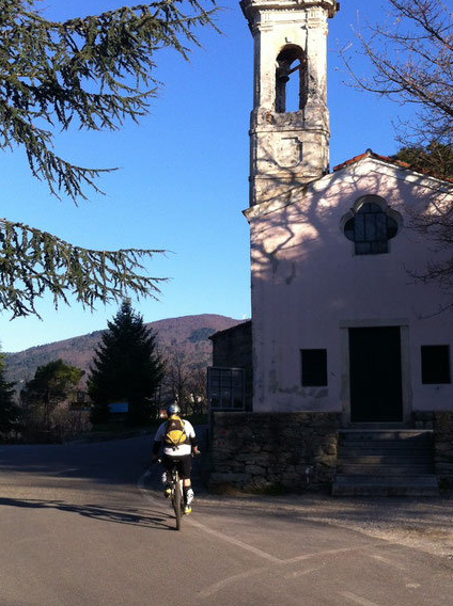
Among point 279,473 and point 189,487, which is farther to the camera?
point 279,473

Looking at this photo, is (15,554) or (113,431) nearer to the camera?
(15,554)

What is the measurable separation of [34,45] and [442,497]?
10.4 metres

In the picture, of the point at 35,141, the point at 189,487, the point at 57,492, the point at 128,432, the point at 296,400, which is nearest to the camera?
the point at 189,487

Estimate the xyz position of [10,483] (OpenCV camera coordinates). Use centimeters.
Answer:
(-509, 427, 1677)

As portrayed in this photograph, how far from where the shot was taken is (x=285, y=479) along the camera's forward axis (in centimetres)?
1394

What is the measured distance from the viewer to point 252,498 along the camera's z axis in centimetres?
1345

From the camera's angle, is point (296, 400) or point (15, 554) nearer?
point (15, 554)

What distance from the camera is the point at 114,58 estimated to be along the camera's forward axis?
12.1 m

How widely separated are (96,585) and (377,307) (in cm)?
1206

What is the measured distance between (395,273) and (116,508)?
920 cm

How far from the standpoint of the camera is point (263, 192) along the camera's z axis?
63.3 feet

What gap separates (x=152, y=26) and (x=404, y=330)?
932cm

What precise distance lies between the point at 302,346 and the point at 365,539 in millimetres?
8744

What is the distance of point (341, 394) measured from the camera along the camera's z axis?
17.4 m

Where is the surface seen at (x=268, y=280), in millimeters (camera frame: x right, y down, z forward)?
(1085, -581, 18125)

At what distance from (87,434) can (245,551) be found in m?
33.6

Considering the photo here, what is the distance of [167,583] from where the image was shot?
22.4ft

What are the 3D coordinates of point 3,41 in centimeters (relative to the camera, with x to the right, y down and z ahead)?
(-352, -415, 1164)

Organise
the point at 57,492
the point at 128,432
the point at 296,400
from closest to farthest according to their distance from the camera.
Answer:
the point at 57,492 → the point at 296,400 → the point at 128,432

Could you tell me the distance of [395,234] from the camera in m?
17.8

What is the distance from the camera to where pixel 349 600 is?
6.19m

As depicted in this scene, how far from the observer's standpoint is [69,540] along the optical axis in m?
9.19
